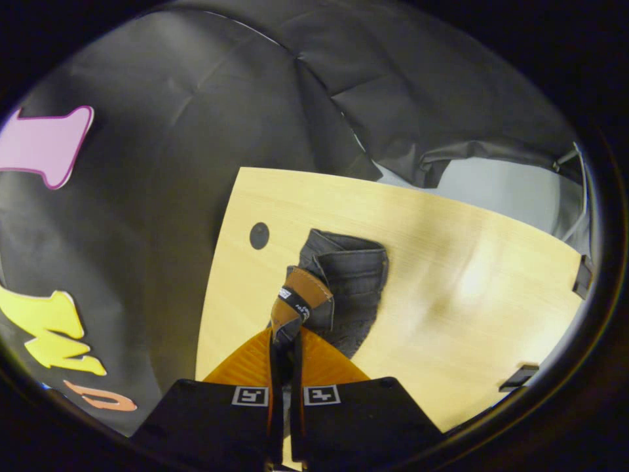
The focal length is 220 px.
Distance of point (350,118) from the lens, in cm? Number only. 68.1
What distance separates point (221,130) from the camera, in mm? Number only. 385
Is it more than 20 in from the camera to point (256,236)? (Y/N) N
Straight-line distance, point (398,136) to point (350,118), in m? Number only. 0.249
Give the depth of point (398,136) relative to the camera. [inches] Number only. 30.8
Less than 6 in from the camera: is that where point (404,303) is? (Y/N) N
